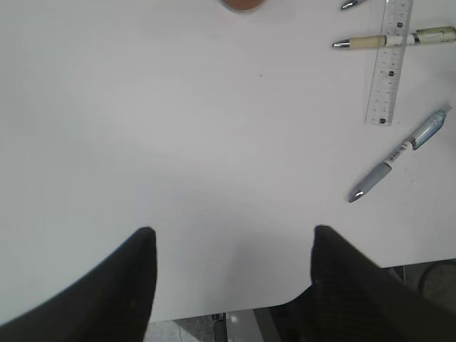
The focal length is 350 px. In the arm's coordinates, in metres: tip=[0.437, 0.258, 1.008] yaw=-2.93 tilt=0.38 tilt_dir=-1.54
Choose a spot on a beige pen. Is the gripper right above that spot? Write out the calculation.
Beige pen: at (436, 35)
Spot straight below the gripper: (214, 192)
Gap right in the picture ≈ 0.231 m
Gap up in the picture ≈ 0.167 m
Picture right, in the arm's axes = (cos(yaw), sin(yaw)) = (cos(-2.93), sin(-2.93)) = (-0.978, -0.210)
Picture up, in the arm's axes = (-sin(yaw), cos(yaw)) = (0.210, -0.978)
Move = gap right · picture right + gap up · picture up = 0.231 · (-0.978, -0.210) + 0.167 · (0.210, -0.978) = (-0.191, -0.212) m
Goal = tip + move = (0.437, 0.258) + (-0.191, -0.212) = (0.246, 0.046) m
Distance to move = √((-0.191)² + (-0.212)²) = 0.285 m
Lined up (within 0.02 m)? 0.285 ≥ 0.02, so no
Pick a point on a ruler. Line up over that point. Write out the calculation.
Ruler: at (390, 88)
Spot straight below the gripper: (214, 192)
Gap right in the picture ≈ 0.184 m
Gap up in the picture ≈ 0.111 m
Picture right, in the arm's axes = (cos(yaw), sin(yaw)) = (cos(-2.93), sin(-2.93)) = (-0.978, -0.210)
Picture up, in the arm's axes = (-sin(yaw), cos(yaw)) = (0.210, -0.978)
Move = gap right · picture right + gap up · picture up = 0.184 · (-0.978, -0.210) + 0.111 · (0.210, -0.978) = (-0.157, -0.147) m
Goal = tip + move = (0.437, 0.258) + (-0.157, -0.147) = (0.280, 0.111) m
Distance to move = √((-0.157)² + (-0.147)²) = 0.215 m
Lined up to begin with (within 0.02 m)? 0.215 ≥ 0.02, so no
